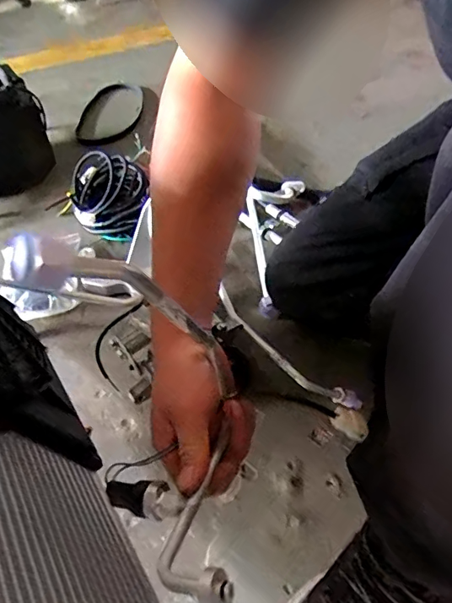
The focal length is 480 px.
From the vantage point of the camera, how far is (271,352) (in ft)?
1.898

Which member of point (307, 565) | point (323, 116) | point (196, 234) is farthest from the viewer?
point (323, 116)

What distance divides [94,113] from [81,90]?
0.413 ft

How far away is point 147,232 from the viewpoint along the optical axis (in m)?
0.742

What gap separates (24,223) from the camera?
0.900 meters

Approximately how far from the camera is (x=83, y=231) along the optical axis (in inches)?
32.69

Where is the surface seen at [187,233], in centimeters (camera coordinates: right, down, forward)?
(-3.2, -5.7, 39.9)

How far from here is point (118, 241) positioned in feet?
2.695

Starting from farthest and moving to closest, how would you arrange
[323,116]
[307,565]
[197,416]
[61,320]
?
[323,116], [61,320], [307,565], [197,416]

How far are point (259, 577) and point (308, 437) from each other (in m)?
0.159

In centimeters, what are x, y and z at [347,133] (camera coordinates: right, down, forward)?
(28.1, -38.9, 110.9)

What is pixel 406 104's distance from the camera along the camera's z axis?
1142 mm

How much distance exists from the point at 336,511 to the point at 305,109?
0.859 metres

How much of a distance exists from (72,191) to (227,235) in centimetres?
53.0

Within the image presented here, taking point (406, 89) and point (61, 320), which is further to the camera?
point (406, 89)

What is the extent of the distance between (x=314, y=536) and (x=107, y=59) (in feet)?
4.292

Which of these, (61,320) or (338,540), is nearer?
(338,540)

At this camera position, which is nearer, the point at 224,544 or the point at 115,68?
the point at 224,544

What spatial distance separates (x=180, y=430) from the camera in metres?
0.359

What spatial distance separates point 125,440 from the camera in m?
0.572

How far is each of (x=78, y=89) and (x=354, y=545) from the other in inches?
47.87

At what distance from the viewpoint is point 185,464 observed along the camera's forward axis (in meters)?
0.356

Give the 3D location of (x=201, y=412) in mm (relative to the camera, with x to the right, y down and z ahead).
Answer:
(-19, 85, 365)
